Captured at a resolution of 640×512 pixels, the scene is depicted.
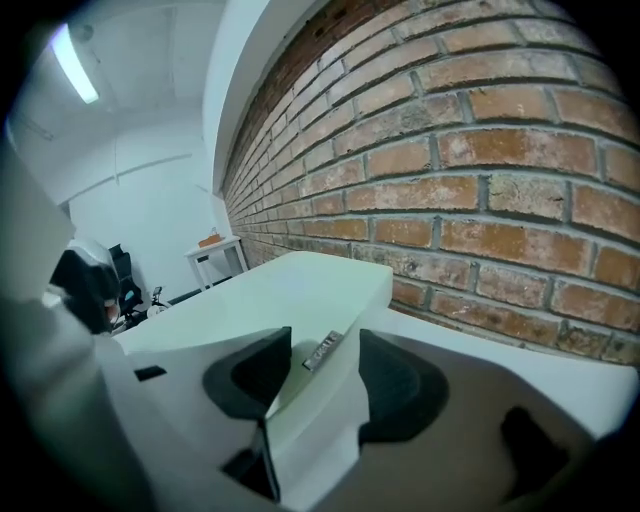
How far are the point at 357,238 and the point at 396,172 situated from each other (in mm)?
154

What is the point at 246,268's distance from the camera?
63.68 inches

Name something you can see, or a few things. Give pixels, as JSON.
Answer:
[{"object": "small metal tag", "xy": [322, 352]}]

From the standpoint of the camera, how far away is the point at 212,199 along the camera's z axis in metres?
1.893

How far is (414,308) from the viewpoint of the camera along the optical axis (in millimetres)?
262

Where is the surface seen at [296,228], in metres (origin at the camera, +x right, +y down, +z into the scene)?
(-0.094, -0.095, 0.520)

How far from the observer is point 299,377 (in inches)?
3.38

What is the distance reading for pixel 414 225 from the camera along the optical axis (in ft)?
0.730

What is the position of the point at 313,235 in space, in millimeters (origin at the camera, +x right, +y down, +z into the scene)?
(-29, -60, 452)

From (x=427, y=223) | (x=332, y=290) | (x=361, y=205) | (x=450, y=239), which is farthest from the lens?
(x=361, y=205)

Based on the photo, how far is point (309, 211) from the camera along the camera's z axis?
0.428 m

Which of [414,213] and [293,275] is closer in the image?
[293,275]

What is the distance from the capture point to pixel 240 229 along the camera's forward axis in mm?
1425

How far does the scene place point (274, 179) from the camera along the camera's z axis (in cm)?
53.7

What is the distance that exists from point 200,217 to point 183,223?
27.3cm

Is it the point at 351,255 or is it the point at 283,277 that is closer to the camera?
the point at 283,277

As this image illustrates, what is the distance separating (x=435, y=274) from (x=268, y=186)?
0.658 metres

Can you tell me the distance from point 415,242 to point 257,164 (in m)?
0.742
